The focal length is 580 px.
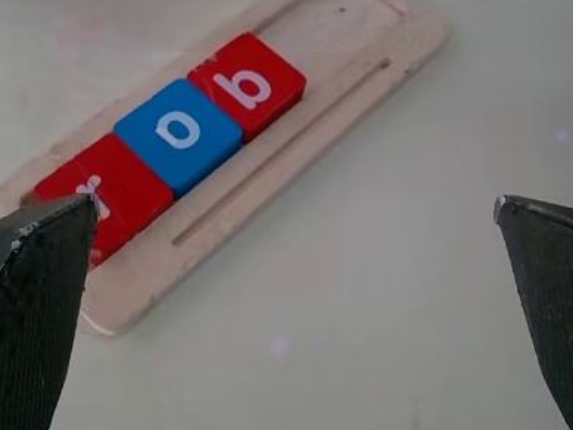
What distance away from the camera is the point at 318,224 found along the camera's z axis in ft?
0.585

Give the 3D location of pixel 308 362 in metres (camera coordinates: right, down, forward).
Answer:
(0.006, 0.040, 0.161)

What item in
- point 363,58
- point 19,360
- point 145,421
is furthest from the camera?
point 363,58

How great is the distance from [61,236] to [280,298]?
0.296 feet

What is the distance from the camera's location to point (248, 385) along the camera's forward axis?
15.6 centimetres

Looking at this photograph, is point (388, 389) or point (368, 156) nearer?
point (388, 389)

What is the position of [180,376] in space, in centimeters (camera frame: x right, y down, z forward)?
(-2.8, 4.2, 15.3)

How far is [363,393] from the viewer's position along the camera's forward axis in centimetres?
16.0

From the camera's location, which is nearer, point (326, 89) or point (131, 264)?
point (131, 264)

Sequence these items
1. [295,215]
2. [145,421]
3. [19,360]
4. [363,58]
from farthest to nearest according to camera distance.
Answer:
[363,58]
[295,215]
[145,421]
[19,360]

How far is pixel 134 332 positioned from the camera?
6.13 inches

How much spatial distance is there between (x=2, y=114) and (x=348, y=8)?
12.7cm

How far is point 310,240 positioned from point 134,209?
2.05 inches

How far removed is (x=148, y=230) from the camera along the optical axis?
6.48 inches

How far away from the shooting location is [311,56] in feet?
0.662

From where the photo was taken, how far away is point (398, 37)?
0.692 feet

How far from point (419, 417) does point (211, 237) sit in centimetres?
7.4

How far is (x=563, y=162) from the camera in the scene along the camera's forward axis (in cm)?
20.2

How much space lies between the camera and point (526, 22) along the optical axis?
0.226 m

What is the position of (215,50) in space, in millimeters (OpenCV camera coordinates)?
(-24, -56, 193)

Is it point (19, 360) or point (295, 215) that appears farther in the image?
point (295, 215)

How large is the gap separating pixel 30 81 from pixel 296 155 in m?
0.089
